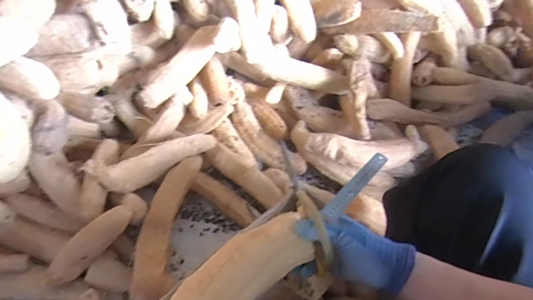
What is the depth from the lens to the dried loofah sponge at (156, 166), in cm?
84.0
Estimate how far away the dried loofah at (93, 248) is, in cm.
69.7
